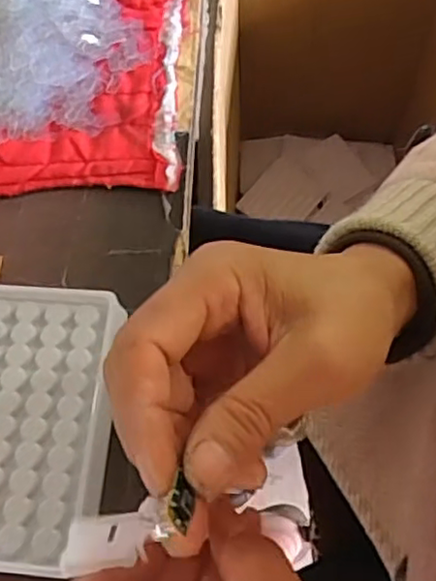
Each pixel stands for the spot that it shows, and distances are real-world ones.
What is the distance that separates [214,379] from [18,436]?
12.2cm

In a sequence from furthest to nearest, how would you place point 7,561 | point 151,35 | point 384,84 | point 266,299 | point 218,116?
1. point 384,84
2. point 218,116
3. point 151,35
4. point 7,561
5. point 266,299

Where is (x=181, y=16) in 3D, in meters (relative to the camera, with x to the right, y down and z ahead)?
(-0.027, -0.201, 0.443)

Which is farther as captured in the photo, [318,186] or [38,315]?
[318,186]

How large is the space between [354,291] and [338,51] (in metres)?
0.84

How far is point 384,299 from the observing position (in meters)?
0.24

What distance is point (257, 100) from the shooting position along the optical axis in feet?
3.50

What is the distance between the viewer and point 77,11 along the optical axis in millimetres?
434

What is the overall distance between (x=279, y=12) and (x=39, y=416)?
76.8 centimetres

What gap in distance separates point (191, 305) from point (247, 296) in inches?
0.84

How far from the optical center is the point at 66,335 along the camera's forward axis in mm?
332

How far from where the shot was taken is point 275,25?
91.9 cm

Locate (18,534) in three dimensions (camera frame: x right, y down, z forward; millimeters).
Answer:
(-90, 108, 300)

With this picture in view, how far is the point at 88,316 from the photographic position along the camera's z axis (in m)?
0.34

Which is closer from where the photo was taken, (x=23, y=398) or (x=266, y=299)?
(x=266, y=299)

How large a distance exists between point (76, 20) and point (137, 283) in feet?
0.67

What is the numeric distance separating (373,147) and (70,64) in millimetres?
844

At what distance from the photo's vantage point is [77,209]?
15.42 inches

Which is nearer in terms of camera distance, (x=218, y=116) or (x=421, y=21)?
(x=218, y=116)

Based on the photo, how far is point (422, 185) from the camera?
0.31 metres

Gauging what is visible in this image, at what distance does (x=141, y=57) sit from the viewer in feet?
1.40

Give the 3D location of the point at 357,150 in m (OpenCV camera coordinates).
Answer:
(0.259, -0.261, 1.163)

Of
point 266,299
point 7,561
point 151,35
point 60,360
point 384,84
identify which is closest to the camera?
point 266,299
